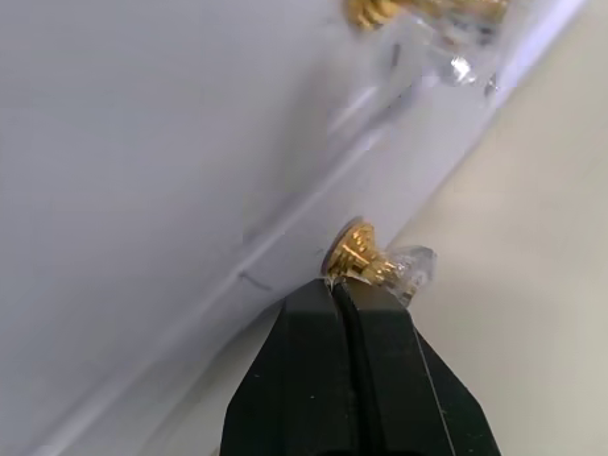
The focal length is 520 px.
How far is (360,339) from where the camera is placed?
0.235 ft

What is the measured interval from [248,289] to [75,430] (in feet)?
0.096

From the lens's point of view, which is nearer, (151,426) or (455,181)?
(151,426)

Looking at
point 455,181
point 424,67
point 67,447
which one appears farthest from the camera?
point 455,181

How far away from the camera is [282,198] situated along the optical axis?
7.0 cm

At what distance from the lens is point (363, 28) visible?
0.217 feet

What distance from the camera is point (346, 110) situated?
0.072m

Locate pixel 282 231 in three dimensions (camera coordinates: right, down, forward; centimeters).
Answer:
(-0.3, 0.0, 7.4)

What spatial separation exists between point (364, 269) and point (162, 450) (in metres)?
0.046

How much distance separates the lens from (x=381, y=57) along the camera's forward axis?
72 millimetres

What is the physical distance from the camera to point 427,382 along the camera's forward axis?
64 millimetres

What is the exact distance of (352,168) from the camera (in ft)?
0.268

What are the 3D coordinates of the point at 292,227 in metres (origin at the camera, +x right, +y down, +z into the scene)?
(-0.002, 0.000, 0.076)

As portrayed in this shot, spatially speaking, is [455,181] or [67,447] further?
[455,181]

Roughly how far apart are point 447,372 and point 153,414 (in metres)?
0.042

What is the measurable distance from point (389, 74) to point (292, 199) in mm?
23

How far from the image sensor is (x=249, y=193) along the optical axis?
0.064 meters

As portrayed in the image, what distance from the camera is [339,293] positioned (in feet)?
0.282

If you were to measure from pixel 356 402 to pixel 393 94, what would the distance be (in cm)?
4.6

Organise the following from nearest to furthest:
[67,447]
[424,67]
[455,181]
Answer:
[67,447]
[424,67]
[455,181]

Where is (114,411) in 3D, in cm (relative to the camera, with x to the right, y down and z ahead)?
(-2.5, 2.4, 6.7)
